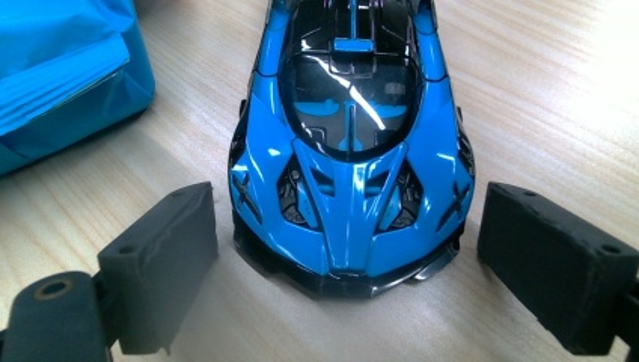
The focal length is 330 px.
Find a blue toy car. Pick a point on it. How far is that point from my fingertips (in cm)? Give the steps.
Where the fingertips would meet: pixel (344, 199), depth ≈ 11.2 cm
Blue toy car: pixel (351, 163), depth ≈ 8.1 cm
Forward = object depth - fingertip depth = 8.1 - 11.2 = -3.1 cm
Right of the fingertips ≈ -0.1 cm
Down from the fingertips ≈ -1.1 cm
Straight-line distance = √(forward² + right² + down²) = √((-3.1)² + (-0.1)² + (-1.1)²) = 3.3 cm
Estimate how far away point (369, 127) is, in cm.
8.4
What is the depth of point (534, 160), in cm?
11.7
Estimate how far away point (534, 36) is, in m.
0.148
